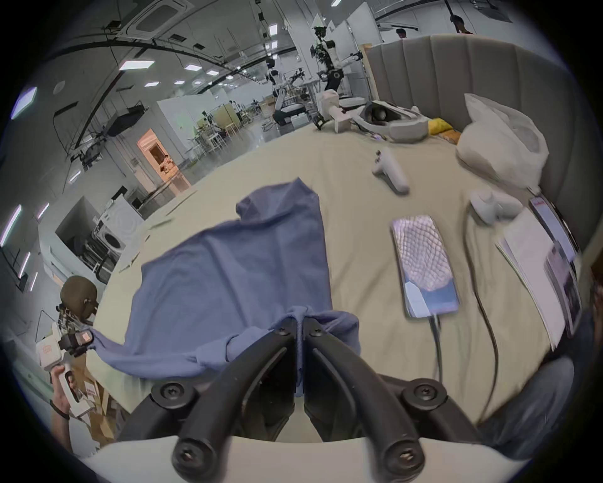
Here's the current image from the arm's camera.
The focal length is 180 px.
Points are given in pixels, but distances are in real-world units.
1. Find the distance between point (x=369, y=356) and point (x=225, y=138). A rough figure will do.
687 cm
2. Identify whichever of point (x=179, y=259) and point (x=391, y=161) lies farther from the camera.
point (x=179, y=259)
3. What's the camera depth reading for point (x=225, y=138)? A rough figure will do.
522 cm
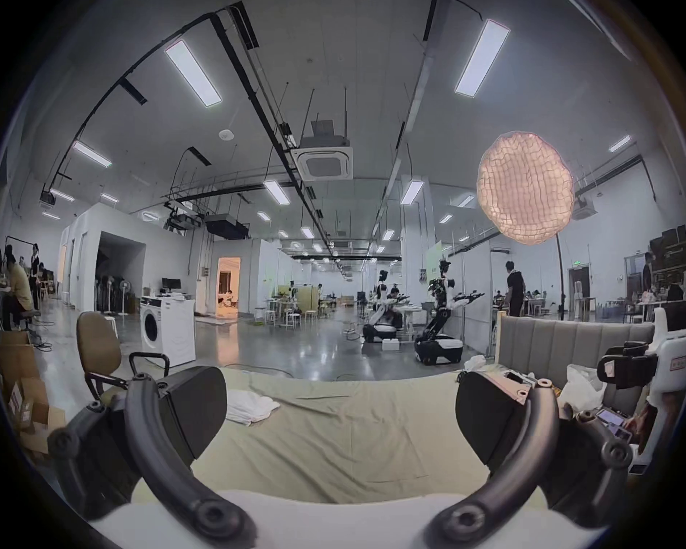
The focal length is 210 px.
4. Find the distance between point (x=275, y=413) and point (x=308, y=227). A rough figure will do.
784 cm
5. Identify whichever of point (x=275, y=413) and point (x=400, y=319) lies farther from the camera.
point (x=400, y=319)
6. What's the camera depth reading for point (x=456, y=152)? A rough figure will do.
483 cm
